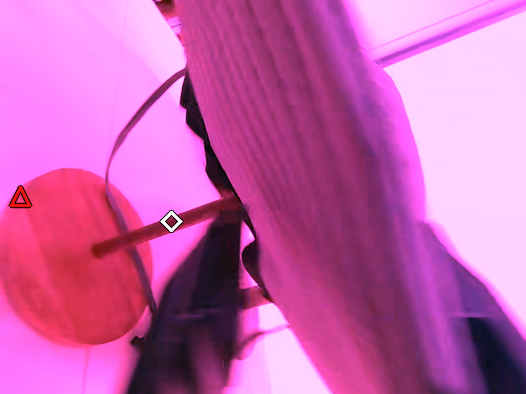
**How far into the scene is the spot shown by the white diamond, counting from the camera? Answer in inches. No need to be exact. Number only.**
10

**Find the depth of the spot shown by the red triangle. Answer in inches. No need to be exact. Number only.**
9

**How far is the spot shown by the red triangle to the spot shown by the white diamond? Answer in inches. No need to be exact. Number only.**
4

